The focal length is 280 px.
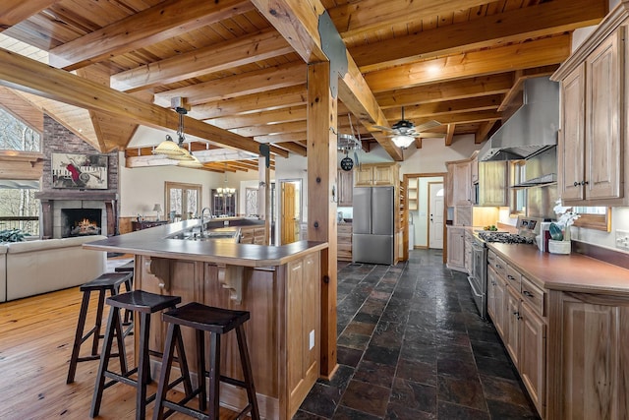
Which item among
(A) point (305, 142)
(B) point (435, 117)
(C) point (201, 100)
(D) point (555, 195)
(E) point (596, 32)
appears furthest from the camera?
(A) point (305, 142)

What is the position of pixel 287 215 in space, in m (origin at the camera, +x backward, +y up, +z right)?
(-7.97, -0.17, -0.76)

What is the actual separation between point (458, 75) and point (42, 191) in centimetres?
905

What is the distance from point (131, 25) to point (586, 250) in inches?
162

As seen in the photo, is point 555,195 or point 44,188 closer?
point 555,195

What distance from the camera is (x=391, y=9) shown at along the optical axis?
6.67 feet

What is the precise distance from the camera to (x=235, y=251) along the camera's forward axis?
172 centimetres

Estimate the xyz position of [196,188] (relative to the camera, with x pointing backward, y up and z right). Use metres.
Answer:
(-10.71, 0.82, -4.47)

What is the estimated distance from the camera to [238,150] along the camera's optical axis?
18.1 ft

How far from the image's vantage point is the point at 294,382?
178cm

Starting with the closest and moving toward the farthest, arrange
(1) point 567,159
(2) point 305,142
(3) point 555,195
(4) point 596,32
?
(4) point 596,32, (1) point 567,159, (3) point 555,195, (2) point 305,142

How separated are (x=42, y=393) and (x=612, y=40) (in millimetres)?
4112

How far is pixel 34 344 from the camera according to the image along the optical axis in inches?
101

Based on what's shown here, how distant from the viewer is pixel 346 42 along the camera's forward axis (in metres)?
2.62

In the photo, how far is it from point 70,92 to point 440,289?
5.16 metres

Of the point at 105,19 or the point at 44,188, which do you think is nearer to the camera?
the point at 105,19

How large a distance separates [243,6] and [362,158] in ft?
17.0

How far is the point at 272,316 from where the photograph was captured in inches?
67.2

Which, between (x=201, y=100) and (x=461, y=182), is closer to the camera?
(x=201, y=100)

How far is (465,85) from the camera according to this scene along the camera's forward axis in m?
3.54

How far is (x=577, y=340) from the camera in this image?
149cm

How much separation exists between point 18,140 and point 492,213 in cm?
1101

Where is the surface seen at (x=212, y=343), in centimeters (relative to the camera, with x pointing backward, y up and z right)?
(-142, -67, -51)
